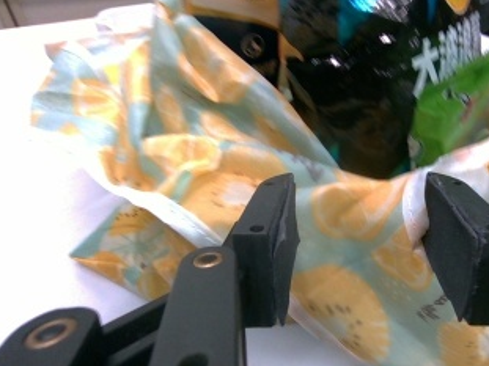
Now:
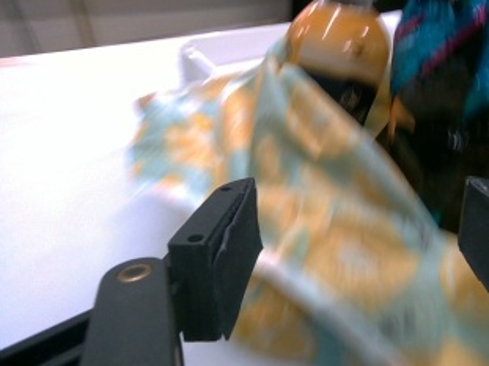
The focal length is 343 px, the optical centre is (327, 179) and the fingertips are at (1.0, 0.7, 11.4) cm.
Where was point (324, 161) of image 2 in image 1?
[223, 107]
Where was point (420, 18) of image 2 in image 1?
out of view
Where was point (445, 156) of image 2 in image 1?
[335, 89]
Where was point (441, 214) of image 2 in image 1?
[337, 150]
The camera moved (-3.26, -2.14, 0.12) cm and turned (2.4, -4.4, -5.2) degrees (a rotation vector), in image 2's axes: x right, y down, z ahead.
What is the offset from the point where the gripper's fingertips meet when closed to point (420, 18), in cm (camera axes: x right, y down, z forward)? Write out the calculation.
In image 1: out of view, so can't triangulate
Depth ≈ 13.2 cm
Right of the camera = (x − centre x) × depth ÷ focal length = (420 − 327) × 13.2 ÷ 343 = 3.6 cm
Down from the camera = (y − centre y) × depth ÷ focal length = (18 − 179) × 13.2 ÷ 343 = -6.2 cm
Offset = (right, down, depth) − fingertips = (3.6, -6.2, 13.2) − (1.0, 0.7, 11.4) = (2.6, -6.9, 1.8) cm
Between the fingers? no
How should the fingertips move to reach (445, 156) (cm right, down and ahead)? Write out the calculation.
In image 1: (335, 89)
Lens distortion: small
Without the rotation = (335, 89) rotated by (-2.4, 4.4, 5.2) degrees = (369, 106)
Shift in x = 369 − 445 = -76 px
Pixels from centre = 369 − 327 = 42 px
Depth = (focal length × move right − pixels from centre × move ahead) ÷ shift = (343 × (-3.26) − 42 × 0.12) ÷ (-76) = (-1118.18 − 5.04) ÷ (-76) = -1123.22 ÷ (-76) = 14.8 cm
Right of the camera = (x − centre x) × depth ÷ focal length = (445 − 327) × 14.8 ÷ 343 = 5.1 cm
Down from the camera = (y − centre y) × depth ÷ focal length = (156 − 179) × 14.8 ÷ 343 = -1.0 cm
Offset = (right, down, depth) − fingertips = (5.1, -1.0, 14.8) − (1.0, 0.7, 11.4) = (4.1, -1.7, 3.4) cm
Between the fingers? no
